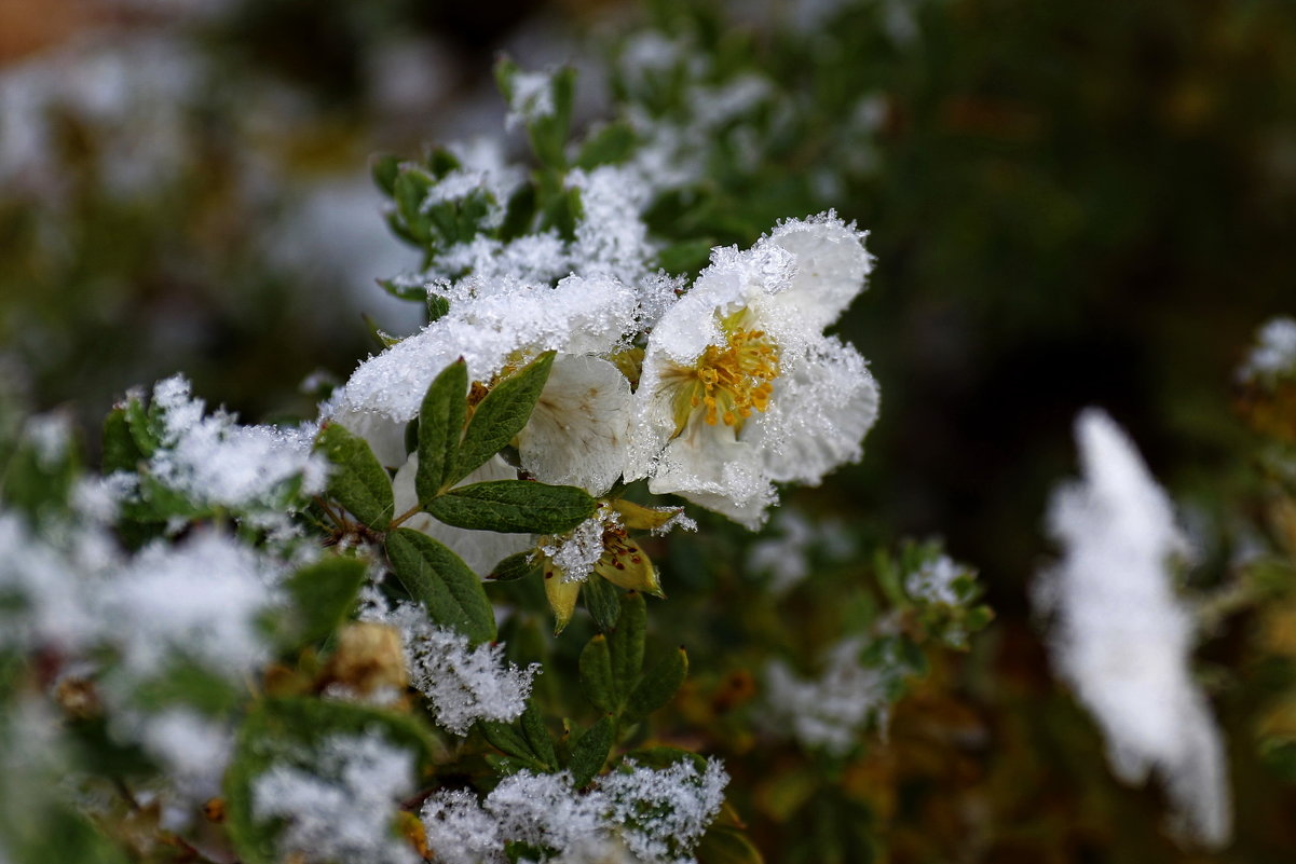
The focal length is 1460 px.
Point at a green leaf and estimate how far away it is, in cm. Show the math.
Location: (514, 507)
Edges: (424, 507), (598, 508)
Span in the image = sqrt((598 - 424)^2 + (508 - 507)^2) = 174 px
True span: about 1.4 cm
Distance = focal length * true span / span in the image = 1460 * 1.4 / 174 = 11.7 cm
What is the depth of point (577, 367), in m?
0.118
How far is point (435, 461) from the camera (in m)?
0.117
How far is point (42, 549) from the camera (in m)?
0.100
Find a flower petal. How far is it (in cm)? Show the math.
Location: (578, 425)
Edges: (564, 483), (597, 358)
Span in the image = sqrt((597 - 564)^2 + (483 - 358)^2) = 129 px
True span: about 1.1 cm
Distance = focal length * true span / span in the image = 1460 * 1.1 / 129 = 12.4 cm
